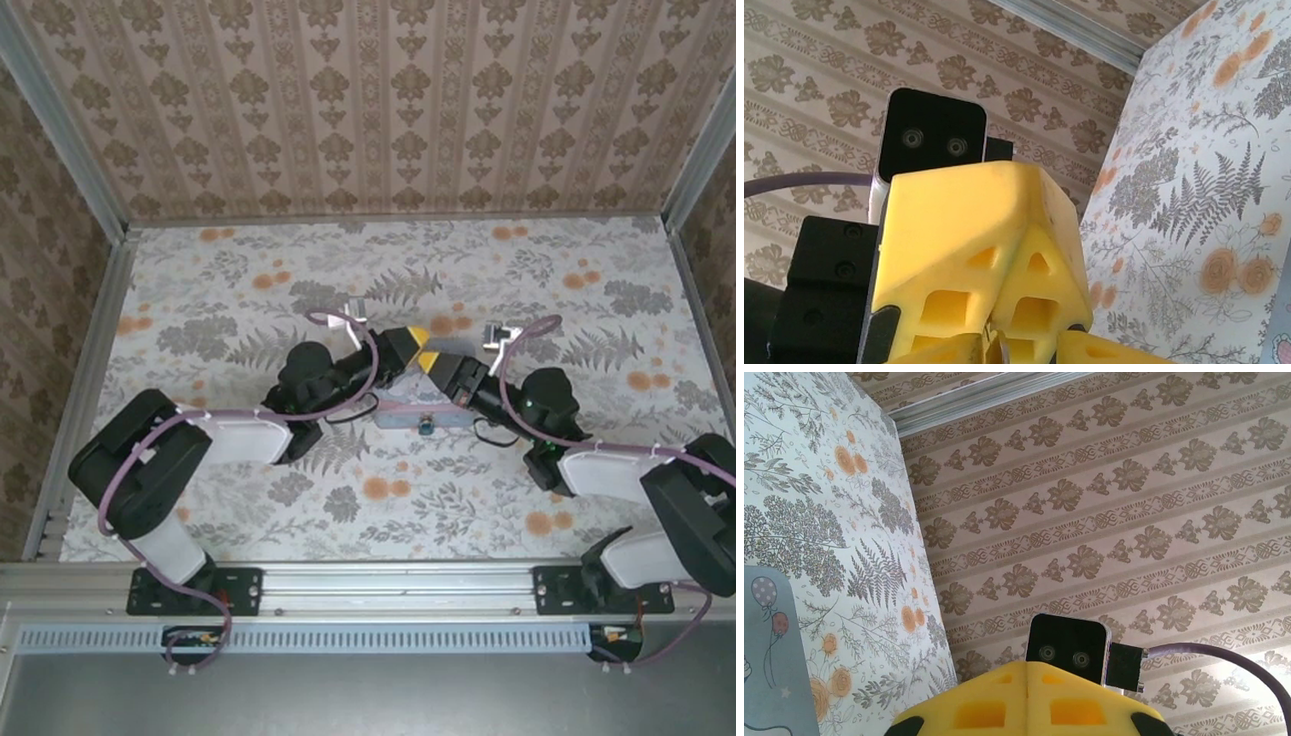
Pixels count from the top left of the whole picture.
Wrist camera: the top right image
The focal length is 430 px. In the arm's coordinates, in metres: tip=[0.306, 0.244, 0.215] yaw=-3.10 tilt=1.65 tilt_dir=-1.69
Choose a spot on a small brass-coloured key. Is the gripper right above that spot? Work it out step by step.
Small brass-coloured key: pixel (994, 358)
Spot straight below the gripper: (1020, 351)
Error right in the image: about -0.004 m
Error up in the image: about 0.000 m
Image right, in the arm's axes = (cos(yaw), sin(yaw)) = (cos(-3.10), sin(-3.10)) = (-0.999, -0.042)
Image up, in the arm's axes = (-sin(yaw), cos(yaw)) = (0.042, -0.999)
Move = error right * image right + error up * image up = -0.004 * (-0.999, -0.042) + 0.000 * (0.042, -0.999) = (0.004, 0.000) m
Target = tip + move = (0.306, 0.244) + (0.004, 0.000) = (0.310, 0.244) m
Distance to move = sqrt(0.004^2 + 0.000^2) = 0.004 m
Lined up (within 0.02 m)? 0.004 < 0.02, so yes
